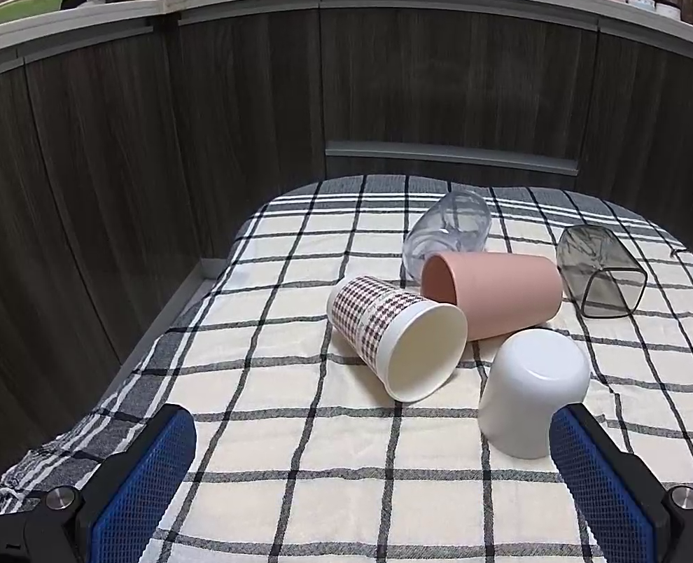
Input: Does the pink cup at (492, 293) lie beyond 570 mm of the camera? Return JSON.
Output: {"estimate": false}
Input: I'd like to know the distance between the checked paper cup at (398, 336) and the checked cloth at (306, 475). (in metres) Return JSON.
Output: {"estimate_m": 0.103}
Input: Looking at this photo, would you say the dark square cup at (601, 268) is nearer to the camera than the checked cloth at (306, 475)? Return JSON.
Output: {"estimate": false}
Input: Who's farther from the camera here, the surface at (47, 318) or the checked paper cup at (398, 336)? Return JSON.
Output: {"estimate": "surface at (47, 318)"}
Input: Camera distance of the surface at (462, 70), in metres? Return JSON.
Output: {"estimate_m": 0.793}
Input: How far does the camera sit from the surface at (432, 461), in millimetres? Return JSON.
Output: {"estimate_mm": 248}
